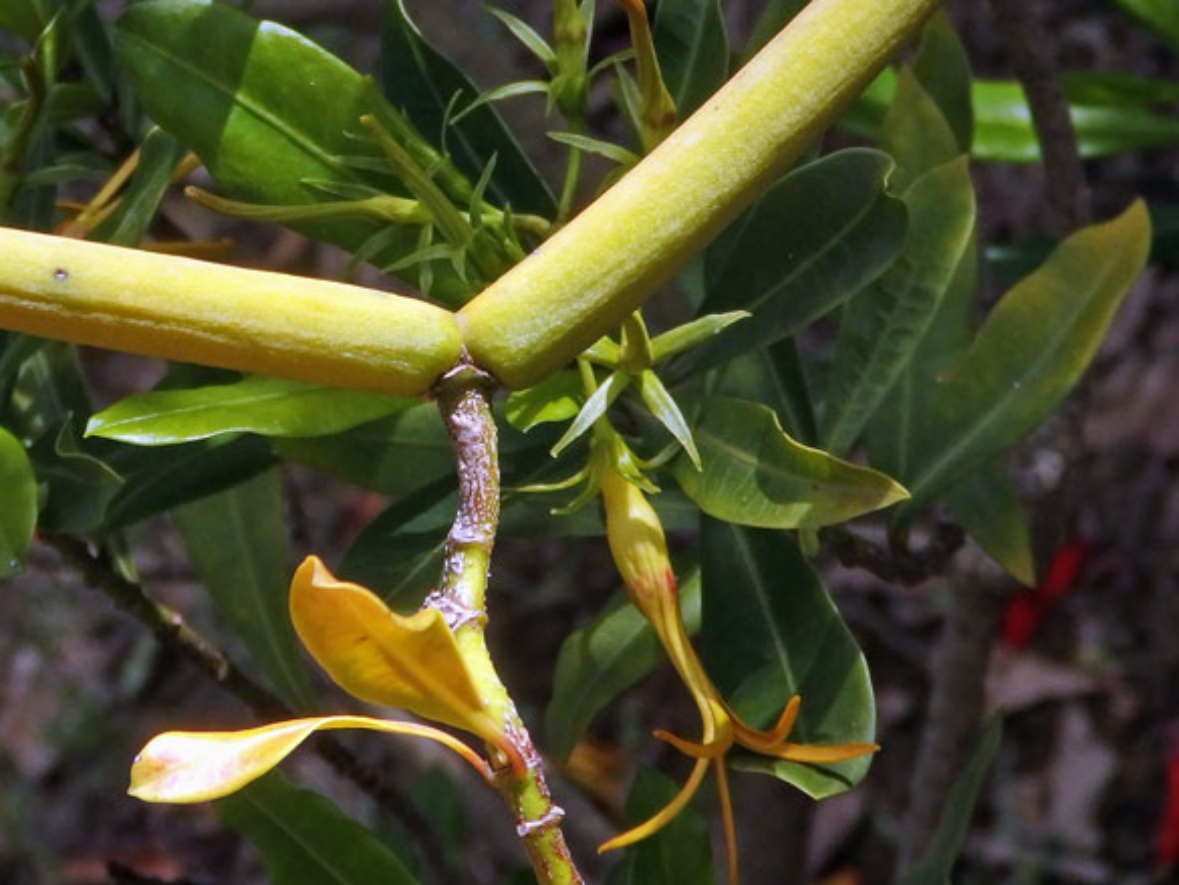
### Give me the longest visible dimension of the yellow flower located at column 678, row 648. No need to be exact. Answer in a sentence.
Judging from the image, the yellow flower located at column 678, row 648 is about 0.05 m long.

